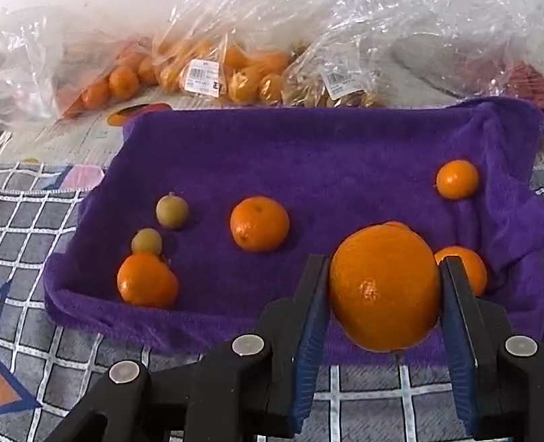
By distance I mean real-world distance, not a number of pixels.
The segment joining pixel (137, 102) and pixel (219, 281) has a length of 292 mm.
The segment joining pixel (158, 58) and pixel (501, 341) has a length of 481 mm.
The segment joining pixel (152, 283) and pixel (399, 244) has a length of 195 mm.
The range from the camera to pixel (219, 281) is 295 mm.
Pixel (501, 341) lies at roughly 75 mm from the camera.
The camera sees pixel (399, 244) at a depth of 107 mm.
From the viewpoint of this photo, pixel (158, 58) is 461 mm away.
The distance from the camera to pixel (373, 244) is 108 mm.
